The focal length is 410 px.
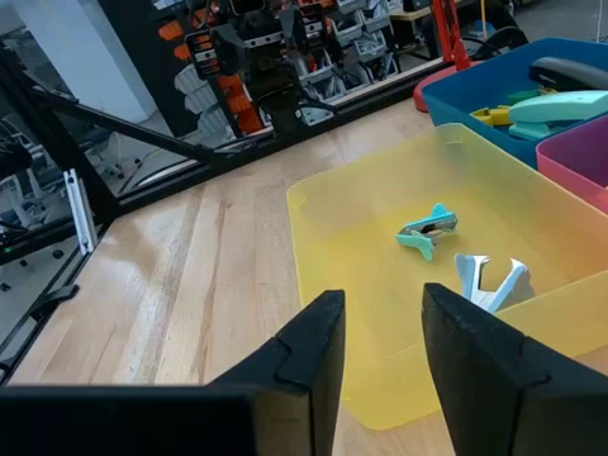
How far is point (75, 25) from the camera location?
4.547 meters

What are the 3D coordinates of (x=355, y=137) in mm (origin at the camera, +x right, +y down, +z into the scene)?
(72, -126, 569)

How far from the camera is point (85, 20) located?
4.538 m

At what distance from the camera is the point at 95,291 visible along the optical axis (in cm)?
46.3

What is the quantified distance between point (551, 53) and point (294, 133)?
0.378 m

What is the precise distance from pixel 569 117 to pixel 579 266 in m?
0.207

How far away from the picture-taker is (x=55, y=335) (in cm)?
42.1

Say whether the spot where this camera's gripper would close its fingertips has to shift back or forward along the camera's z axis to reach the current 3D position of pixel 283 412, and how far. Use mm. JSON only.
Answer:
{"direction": "back", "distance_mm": 64}

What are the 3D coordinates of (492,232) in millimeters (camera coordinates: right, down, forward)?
(144, 3, 301)

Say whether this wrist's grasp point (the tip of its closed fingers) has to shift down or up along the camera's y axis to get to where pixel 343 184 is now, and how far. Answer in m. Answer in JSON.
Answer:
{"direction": "up", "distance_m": 0.063}

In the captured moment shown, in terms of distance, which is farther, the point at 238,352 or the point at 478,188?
the point at 478,188

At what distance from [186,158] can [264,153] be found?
19.8cm

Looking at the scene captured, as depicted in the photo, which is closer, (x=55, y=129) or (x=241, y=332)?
(x=241, y=332)

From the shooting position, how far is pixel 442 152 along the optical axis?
0.393 metres

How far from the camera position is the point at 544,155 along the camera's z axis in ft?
0.993

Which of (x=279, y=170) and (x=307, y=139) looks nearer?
(x=279, y=170)

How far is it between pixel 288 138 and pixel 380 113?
0.498 feet

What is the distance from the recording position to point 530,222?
288 mm

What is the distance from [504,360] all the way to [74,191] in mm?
736

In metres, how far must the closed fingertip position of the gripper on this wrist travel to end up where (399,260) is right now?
0.216

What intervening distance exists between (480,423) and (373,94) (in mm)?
653

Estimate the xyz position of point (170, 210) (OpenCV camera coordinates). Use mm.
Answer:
(-184, -24, 589)

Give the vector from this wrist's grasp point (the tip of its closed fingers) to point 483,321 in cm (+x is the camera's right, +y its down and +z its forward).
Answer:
(1.5, -0.1, -3.0)

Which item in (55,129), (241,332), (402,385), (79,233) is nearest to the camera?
(402,385)

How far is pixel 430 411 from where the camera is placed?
221 mm

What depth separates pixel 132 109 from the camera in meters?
4.961

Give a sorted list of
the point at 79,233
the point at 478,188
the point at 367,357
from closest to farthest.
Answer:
the point at 367,357 < the point at 478,188 < the point at 79,233
